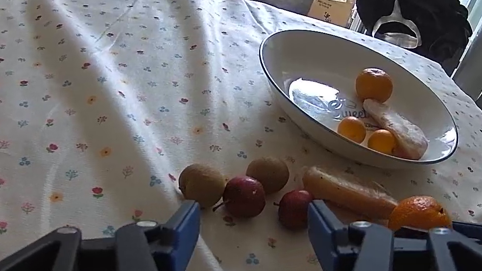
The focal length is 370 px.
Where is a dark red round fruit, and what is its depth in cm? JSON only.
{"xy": [293, 207], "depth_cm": 21.7}
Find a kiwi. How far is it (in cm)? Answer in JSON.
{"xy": [269, 171], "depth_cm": 23.3}
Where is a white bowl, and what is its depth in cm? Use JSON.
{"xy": [312, 69], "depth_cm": 38.2}
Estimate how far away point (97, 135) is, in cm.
23.2
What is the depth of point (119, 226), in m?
0.19
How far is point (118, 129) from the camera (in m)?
0.23
